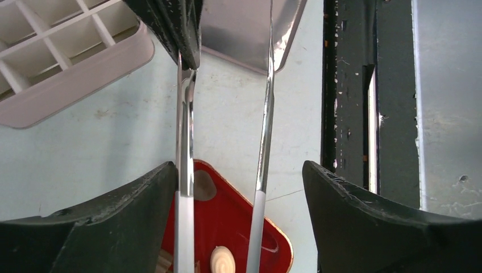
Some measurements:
**Question:** How long is a straight line from the fingertips to the white divided box near (x=57, y=57)? (Unit: millimetres) Tell me briefly.
**Answer:** I'd put it at 218 mm.

**Question:** Would the hand remain short of the red tray near (x=227, y=227) following a 40 mm forward move along its axis?
**Answer:** no

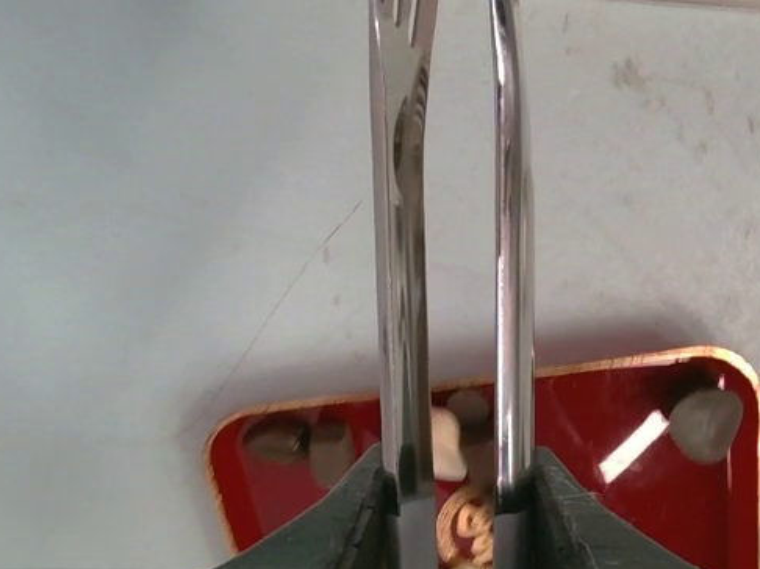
**Question:** How long is a straight line from the fingertips to the tray near (x=651, y=508)? (Unit: millimetres) Tell me briefly.
**Answer:** I'd put it at 196 mm.

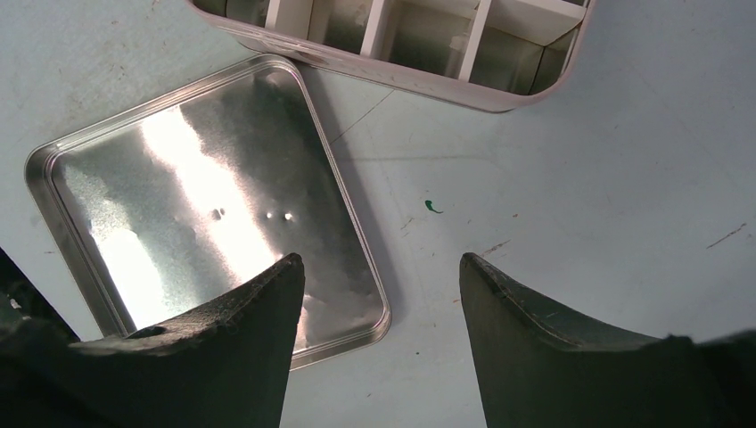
**Question:** How long is a straight line from the fingertips to the lid? (Unit: millimetres) Tell me briefly.
**Answer:** I'd put it at 147 mm.

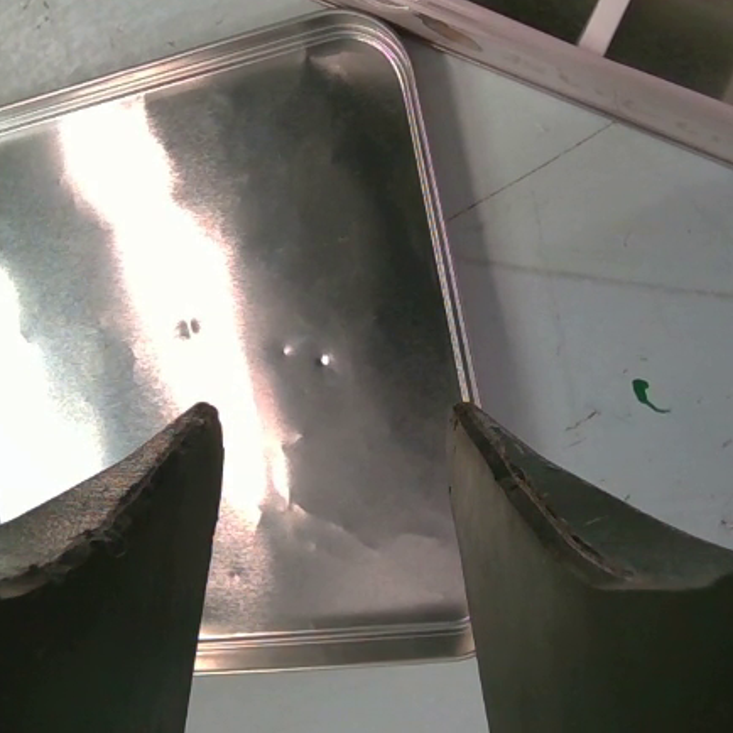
**Question:** How long is a straight line from the fingertips to the square metal lid near (x=169, y=296)? (Unit: millimetres) Tell me briefly.
**Answer:** I'd put it at 94 mm.

